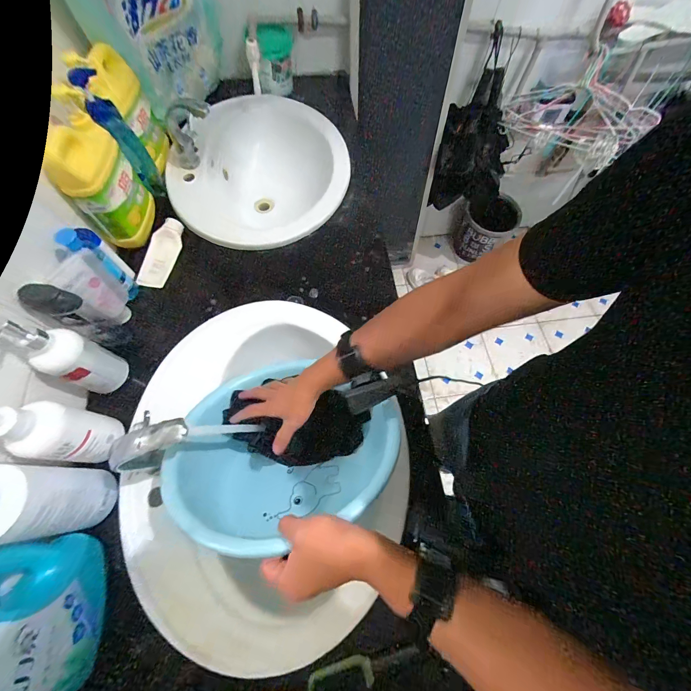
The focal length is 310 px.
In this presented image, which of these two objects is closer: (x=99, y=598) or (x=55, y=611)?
(x=55, y=611)

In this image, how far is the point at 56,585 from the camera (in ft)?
1.235

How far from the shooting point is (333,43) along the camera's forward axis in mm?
881

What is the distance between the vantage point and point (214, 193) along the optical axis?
0.834 meters

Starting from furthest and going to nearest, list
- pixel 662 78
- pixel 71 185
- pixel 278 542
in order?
pixel 662 78 > pixel 71 185 > pixel 278 542

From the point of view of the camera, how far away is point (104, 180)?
1.835 ft

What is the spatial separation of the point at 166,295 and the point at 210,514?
1.427 ft

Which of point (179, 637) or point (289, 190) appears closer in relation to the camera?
point (179, 637)

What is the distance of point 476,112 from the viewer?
3.597ft

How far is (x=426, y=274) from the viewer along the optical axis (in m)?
1.539

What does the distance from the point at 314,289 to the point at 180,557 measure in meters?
0.499

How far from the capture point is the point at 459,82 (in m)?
1.036

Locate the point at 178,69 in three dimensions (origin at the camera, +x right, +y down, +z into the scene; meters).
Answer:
(-0.415, -0.690, 0.764)

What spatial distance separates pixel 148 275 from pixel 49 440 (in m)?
0.365

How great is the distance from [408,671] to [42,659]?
420 millimetres

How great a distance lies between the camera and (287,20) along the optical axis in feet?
2.671

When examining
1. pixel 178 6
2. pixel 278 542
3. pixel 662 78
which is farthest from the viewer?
pixel 662 78

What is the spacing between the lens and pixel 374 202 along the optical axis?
1.457 metres

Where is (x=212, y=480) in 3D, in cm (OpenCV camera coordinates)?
(-20.6, 21.0, 48.7)

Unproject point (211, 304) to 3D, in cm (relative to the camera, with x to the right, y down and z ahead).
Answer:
(-28.0, -8.7, 65.0)

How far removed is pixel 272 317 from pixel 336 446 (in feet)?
0.891

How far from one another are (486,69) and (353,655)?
149.2 centimetres

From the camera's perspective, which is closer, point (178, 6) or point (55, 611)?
point (55, 611)
